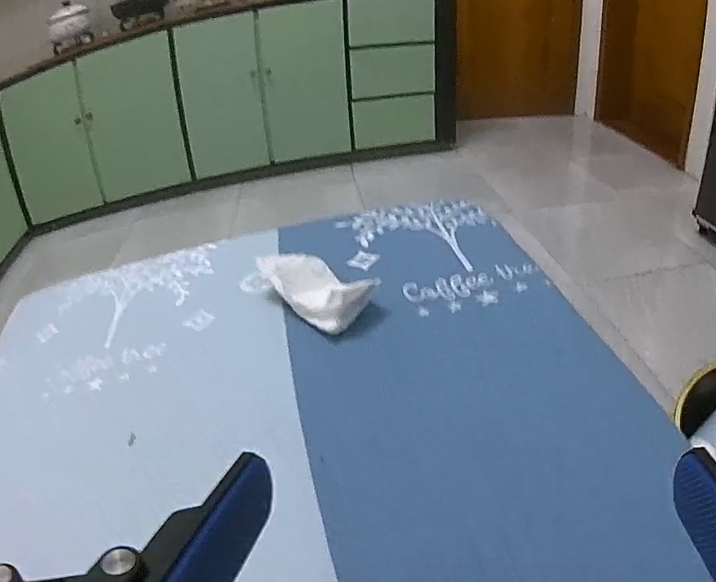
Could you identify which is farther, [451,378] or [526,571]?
[451,378]

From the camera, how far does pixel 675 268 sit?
1268mm

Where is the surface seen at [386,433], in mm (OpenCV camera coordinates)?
(16, 89, 306)

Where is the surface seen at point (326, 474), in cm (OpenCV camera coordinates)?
(-2.2, 10.8, 28.4)

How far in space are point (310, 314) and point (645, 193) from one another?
1.802 m

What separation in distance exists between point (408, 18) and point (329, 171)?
0.740m

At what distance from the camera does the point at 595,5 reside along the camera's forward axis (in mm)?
2241

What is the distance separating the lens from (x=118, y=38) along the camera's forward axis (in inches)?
68.53

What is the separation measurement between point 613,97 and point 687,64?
2.100 ft

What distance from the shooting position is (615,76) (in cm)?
242.4

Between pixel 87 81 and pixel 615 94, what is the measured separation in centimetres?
278.2

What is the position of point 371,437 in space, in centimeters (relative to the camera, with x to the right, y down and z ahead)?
(0.6, 9.1, 30.4)

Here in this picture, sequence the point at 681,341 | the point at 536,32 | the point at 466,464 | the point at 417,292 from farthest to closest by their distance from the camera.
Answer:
the point at 536,32 → the point at 681,341 → the point at 417,292 → the point at 466,464

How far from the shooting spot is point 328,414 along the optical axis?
326 millimetres

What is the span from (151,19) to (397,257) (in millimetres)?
2170

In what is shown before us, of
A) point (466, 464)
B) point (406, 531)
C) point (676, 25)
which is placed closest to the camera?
point (406, 531)

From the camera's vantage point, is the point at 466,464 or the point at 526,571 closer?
the point at 526,571

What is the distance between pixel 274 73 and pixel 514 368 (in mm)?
1917

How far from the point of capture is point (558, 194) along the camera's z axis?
1.758 meters

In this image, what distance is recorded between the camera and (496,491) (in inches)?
10.09

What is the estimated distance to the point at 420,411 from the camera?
1.041 feet

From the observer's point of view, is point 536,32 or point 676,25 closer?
point 676,25

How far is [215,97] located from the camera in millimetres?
1945
